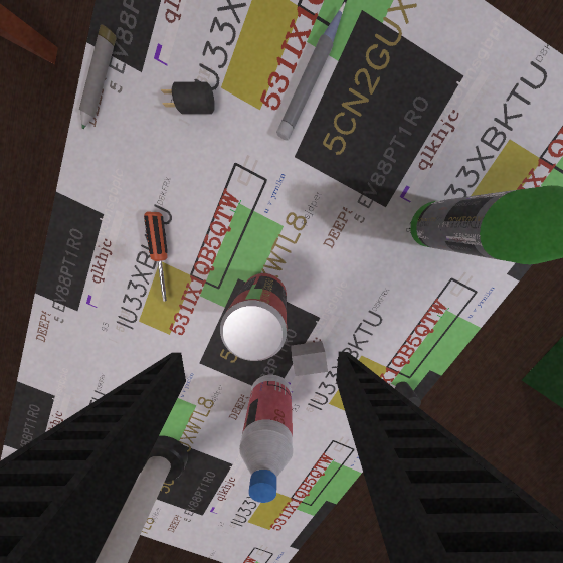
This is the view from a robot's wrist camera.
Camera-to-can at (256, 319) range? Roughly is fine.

8 in

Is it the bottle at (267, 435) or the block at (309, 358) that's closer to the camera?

the bottle

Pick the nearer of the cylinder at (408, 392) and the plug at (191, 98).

the plug

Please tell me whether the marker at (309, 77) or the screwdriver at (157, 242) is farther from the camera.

the screwdriver

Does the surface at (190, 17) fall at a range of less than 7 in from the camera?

no

